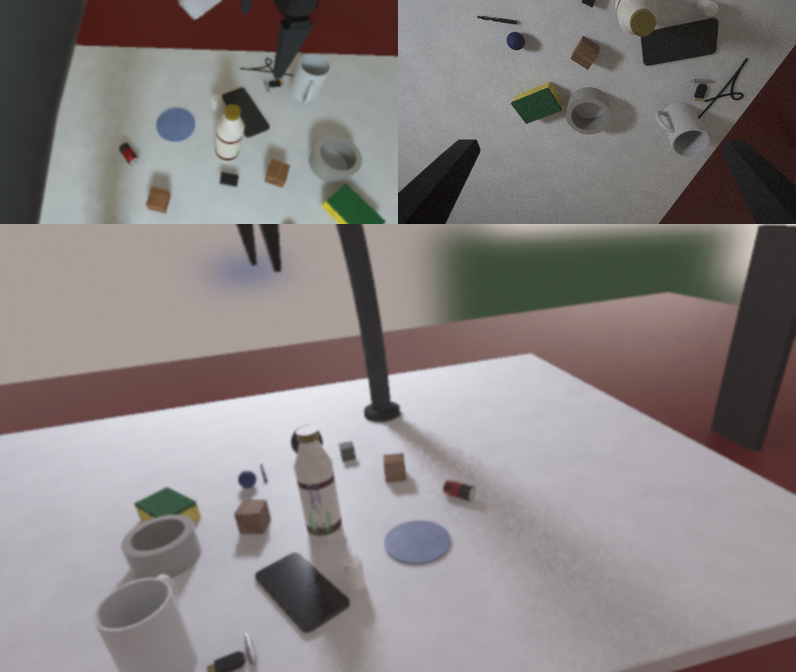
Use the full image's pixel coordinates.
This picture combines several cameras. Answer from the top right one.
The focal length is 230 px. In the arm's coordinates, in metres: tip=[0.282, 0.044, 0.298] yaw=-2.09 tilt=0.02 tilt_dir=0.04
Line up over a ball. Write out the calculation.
Ball: at (515, 40)
Spot straight below the gripper: (603, 1)
Error right in the image ~ -0.165 m
Error up in the image ~ -0.061 m
Image right, in the arm's axes = (cos(yaw), sin(yaw)) = (cos(-2.09), sin(-2.09)) = (-0.496, -0.868)
Image up, in the arm's axes = (-sin(yaw), cos(yaw)) = (0.868, -0.496)
Move = error right * image right + error up * image up = -0.165 * (-0.496, -0.868) + (-0.061) * (0.868, -0.496) = (0.029, 0.173) m
Target = tip + move = (0.282, 0.044) + (0.029, 0.173) = (0.311, 0.217) m
Distance to move = sqrt(0.029**2 + 0.173**2) = 0.175 m
Lined up to begin with (within 0.02 m)? 0.175 >= 0.02, so no
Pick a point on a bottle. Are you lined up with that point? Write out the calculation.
Bottle: at (639, 18)
Spot straight below the gripper: (603, 1)
Error right in the image ~ 0.043 m
Error up in the image ~ 0.009 m (as if seen from straight overhead; perspective puts the point's pixel below the landing spot)
Image right, in the arm's axes = (cos(yaw), sin(yaw)) = (cos(-2.09), sin(-2.09)) = (-0.496, -0.868)
Image up, in the arm's axes = (-sin(yaw), cos(yaw)) = (0.868, -0.496)
Move = error right * image right + error up * image up = 0.043 * (-0.496, -0.868) + 0.009 * (0.868, -0.496) = (-0.014, -0.042) m
Target = tip + move = (0.282, 0.044) + (-0.014, -0.042) = (0.268, 0.002) m
Distance to move = sqrt((-0.014)**2 + (-0.042)**2) = 0.044 m
Lined up (within 0.02 m)? 0.044 >= 0.02, so no
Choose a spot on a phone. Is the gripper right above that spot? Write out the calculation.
Phone: at (680, 42)
Spot straight below the gripper: (603, 1)
Error right in the image ~ 0.153 m
Error up in the image ~ -0.072 m
Image right, in the arm's axes = (cos(yaw), sin(yaw)) = (cos(-2.09), sin(-2.09)) = (-0.496, -0.868)
Image up, in the arm's axes = (-sin(yaw), cos(yaw)) = (0.868, -0.496)
Move = error right * image right + error up * image up = 0.153 * (-0.496, -0.868) + (-0.072) * (0.868, -0.496) = (-0.138, -0.097) m
Target = tip + move = (0.282, 0.044) + (-0.138, -0.097) = (0.144, -0.053) m
Distance to move = sqrt((-0.138)**2 + (-0.097)**2) = 0.169 m
Lined up (within 0.02 m)? 0.169 >= 0.02, so no
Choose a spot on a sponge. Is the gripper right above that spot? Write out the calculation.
Sponge: at (538, 103)
Spot straight below the gripper: (603, 1)
Error right in the image ~ -0.143 m
Error up in the image ~ -0.197 m
Image right, in the arm's axes = (cos(yaw), sin(yaw)) = (cos(-2.09), sin(-2.09)) = (-0.496, -0.868)
Image up, in the arm's axes = (-sin(yaw), cos(yaw)) = (0.868, -0.496)
Move = error right * image right + error up * image up = -0.143 * (-0.496, -0.868) + (-0.197) * (0.868, -0.496) = (-0.100, 0.222) m
Target = tip + move = (0.282, 0.044) + (-0.100, 0.222) = (0.182, 0.266) m
Distance to move = sqrt((-0.100)**2 + 0.222**2) = 0.243 m
Lined up (within 0.02 m)? 0.243 >= 0.02, so no
